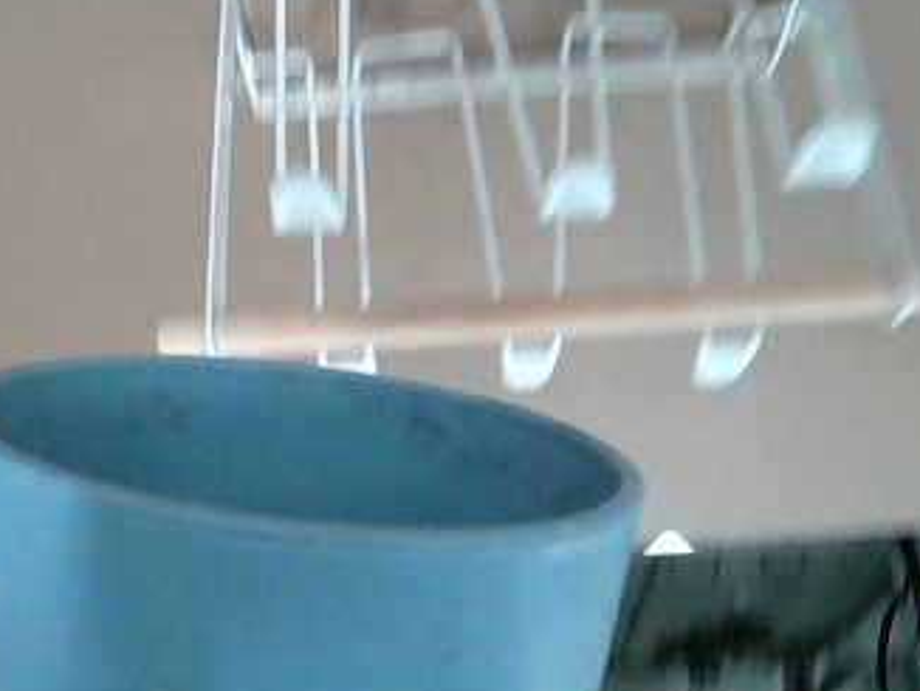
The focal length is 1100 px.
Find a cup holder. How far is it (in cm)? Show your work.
Position in the image: (554, 88)
Opposite edges: (213, 132), (863, 55)
Apparent span = √((863 − 213)² + (132 − 55)²) = 655 px
Real span ≈ 29.2 cm
Depth = focal length × real span / apparent span = 1100 × 29.2 / 655 = 49.0 cm
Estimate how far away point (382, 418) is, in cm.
16.4
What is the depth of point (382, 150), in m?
0.532
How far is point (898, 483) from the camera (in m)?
0.880
